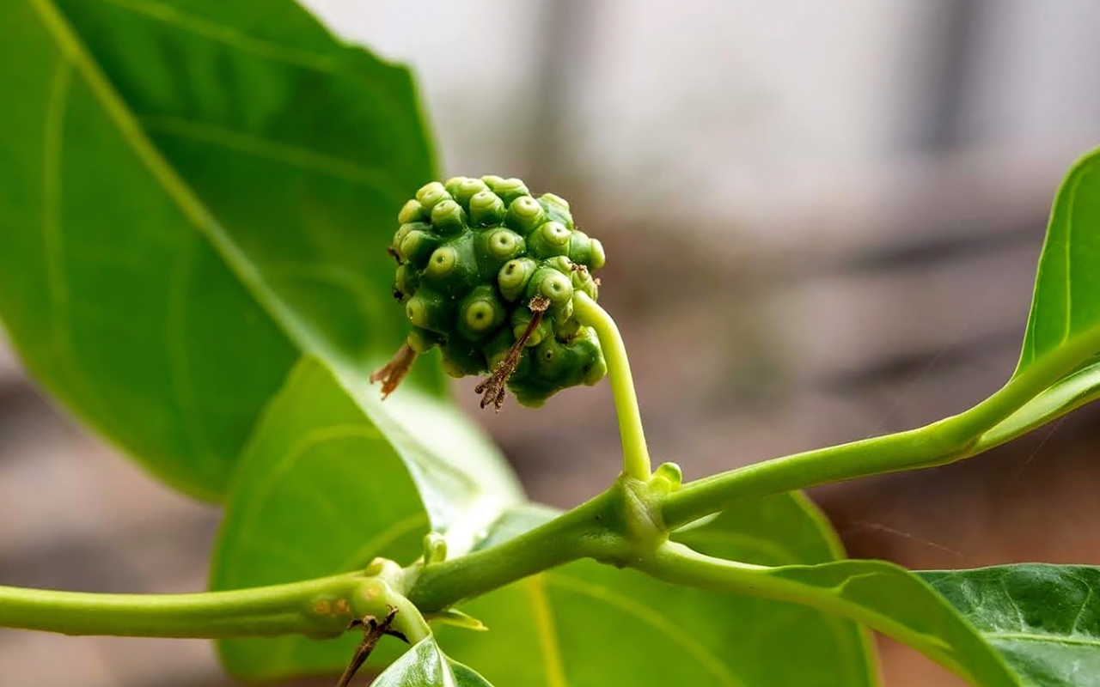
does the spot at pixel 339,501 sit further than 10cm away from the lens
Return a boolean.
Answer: true
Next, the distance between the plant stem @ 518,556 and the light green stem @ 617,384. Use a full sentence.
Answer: The distance of the plant stem @ 518,556 from the light green stem @ 617,384 is about 2.1cm.
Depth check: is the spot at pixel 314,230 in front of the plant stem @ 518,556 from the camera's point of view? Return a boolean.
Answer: false
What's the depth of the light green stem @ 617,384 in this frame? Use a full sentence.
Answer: The distance between the lens and the light green stem @ 617,384 is 19.1cm.
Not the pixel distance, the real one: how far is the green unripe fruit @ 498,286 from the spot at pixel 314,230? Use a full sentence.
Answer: The distance separating the green unripe fruit @ 498,286 and the spot at pixel 314,230 is roughly 10.2cm.
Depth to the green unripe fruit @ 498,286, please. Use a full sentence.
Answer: The green unripe fruit @ 498,286 sits 19.9cm from the camera.
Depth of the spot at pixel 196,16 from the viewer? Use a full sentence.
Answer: The depth of the spot at pixel 196,16 is 28.8cm.
